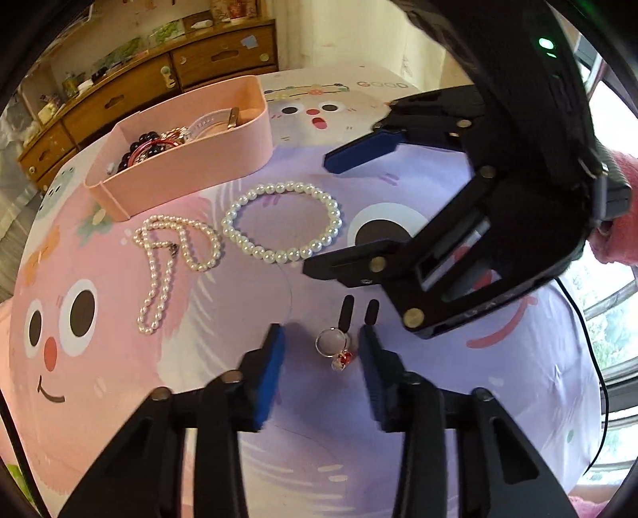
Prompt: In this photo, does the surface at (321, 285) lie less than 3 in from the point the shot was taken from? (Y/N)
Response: N

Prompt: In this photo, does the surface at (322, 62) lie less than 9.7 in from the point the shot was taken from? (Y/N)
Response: N

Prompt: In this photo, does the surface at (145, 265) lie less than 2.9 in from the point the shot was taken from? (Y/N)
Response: N

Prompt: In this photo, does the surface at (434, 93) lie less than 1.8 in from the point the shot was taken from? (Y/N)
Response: N

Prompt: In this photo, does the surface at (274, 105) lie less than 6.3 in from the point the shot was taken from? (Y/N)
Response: N

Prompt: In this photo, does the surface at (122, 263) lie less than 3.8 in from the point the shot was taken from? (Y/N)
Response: N

